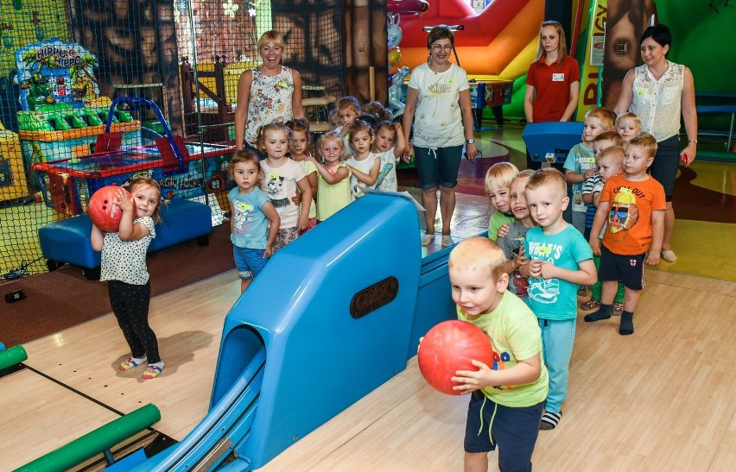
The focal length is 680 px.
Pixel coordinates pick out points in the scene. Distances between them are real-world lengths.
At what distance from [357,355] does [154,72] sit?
7271 millimetres

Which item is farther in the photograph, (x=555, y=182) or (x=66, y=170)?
(x=66, y=170)

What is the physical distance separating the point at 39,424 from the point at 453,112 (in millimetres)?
3202

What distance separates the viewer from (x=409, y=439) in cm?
271

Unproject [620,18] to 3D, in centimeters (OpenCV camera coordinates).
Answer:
(207, -178, 561)

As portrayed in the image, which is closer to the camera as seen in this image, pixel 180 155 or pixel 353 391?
pixel 353 391

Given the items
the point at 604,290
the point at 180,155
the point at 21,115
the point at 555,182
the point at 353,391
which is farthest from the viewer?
the point at 21,115

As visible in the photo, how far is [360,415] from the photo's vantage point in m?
2.88

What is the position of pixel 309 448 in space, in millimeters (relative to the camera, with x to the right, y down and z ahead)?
(-226, 823, 2646)

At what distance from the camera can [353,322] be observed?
9.22 feet

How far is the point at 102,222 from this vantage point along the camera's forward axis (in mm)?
3006

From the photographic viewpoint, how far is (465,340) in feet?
5.95

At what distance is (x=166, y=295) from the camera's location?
4.41 metres

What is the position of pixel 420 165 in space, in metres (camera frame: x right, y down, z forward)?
(0.38, -0.51, 4.97)

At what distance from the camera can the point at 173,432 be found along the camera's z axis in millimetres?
2818

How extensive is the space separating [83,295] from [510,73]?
9.94m

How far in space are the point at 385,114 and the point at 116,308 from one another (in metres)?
2.67

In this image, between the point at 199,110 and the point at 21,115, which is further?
the point at 21,115

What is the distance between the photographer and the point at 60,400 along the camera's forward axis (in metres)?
3.10

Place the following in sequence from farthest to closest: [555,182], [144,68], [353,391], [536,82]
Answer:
[144,68], [536,82], [353,391], [555,182]

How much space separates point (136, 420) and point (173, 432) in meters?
0.17

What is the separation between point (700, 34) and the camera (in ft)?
32.4

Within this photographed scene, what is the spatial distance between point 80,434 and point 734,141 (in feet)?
29.3
